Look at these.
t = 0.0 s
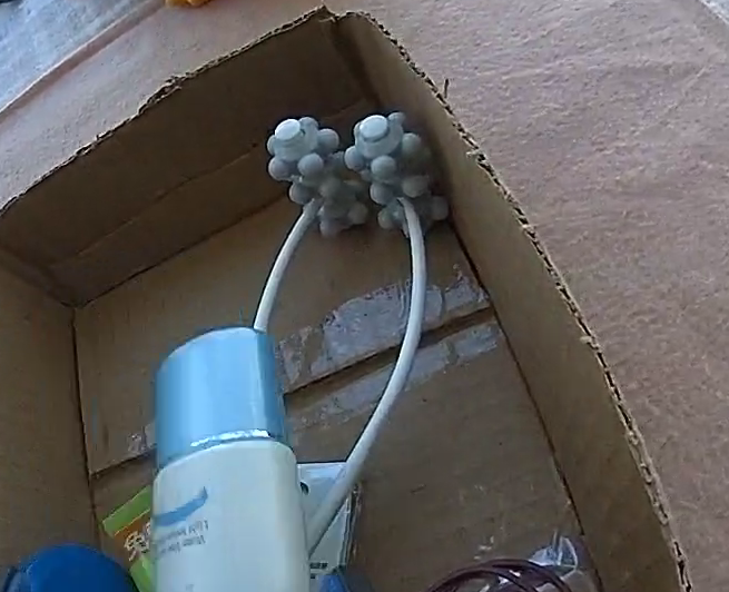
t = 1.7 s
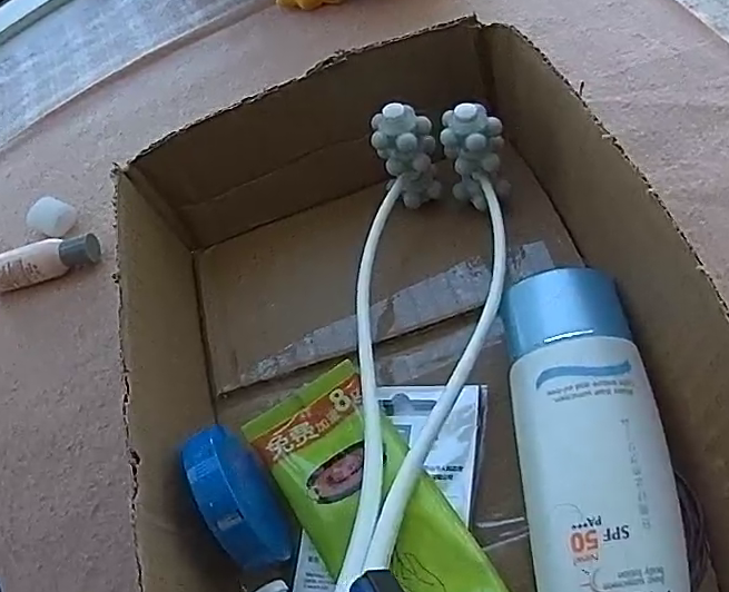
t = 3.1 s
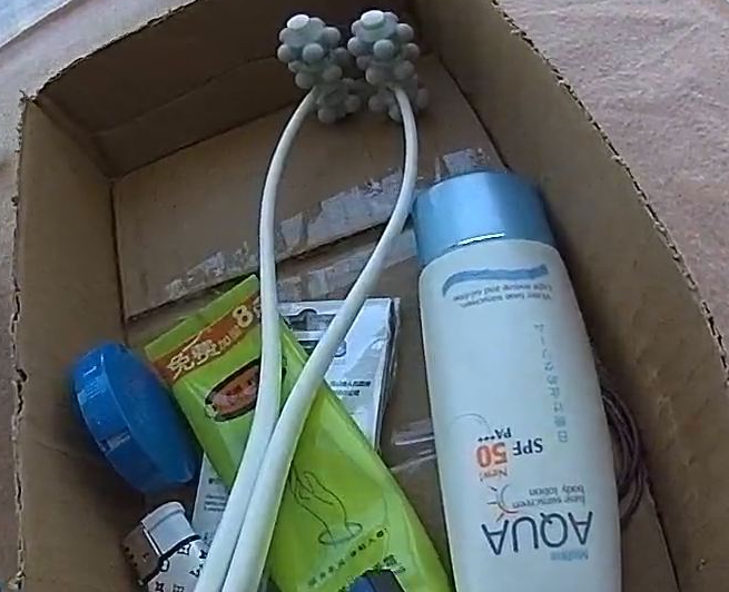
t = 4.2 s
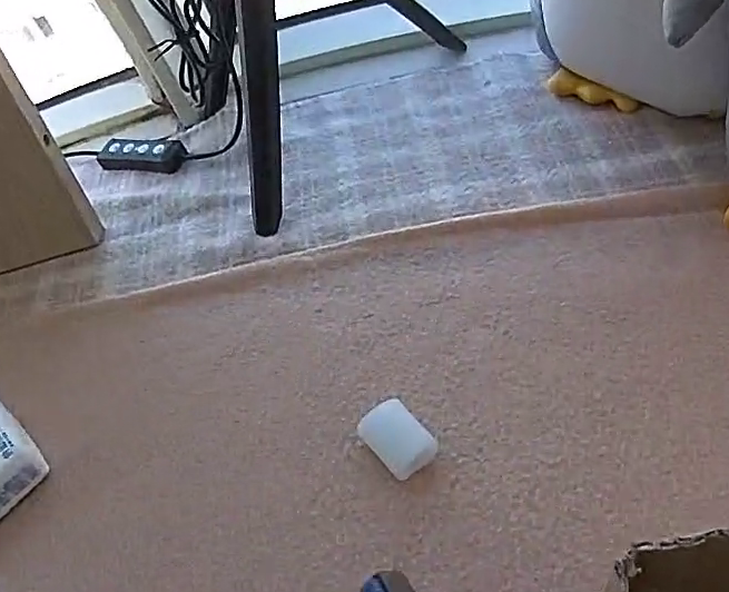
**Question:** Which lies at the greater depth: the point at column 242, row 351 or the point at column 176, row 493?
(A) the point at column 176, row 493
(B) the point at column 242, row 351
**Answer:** (B) the point at column 242, row 351

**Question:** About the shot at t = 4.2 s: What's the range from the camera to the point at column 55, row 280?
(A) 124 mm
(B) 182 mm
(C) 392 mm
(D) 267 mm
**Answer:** (C) 392 mm

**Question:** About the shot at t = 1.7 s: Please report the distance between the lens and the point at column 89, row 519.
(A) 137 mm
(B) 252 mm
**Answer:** (B) 252 mm

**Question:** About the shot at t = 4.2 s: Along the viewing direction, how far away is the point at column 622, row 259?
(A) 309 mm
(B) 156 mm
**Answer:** (A) 309 mm

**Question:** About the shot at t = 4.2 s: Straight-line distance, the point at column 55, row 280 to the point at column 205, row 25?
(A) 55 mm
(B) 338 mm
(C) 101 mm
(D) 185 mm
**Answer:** (D) 185 mm

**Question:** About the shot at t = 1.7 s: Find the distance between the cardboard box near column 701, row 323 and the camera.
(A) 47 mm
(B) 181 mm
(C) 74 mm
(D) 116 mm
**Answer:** (B) 181 mm

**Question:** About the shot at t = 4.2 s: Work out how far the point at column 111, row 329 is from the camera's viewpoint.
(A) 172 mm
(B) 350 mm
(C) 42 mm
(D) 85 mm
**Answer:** (B) 350 mm

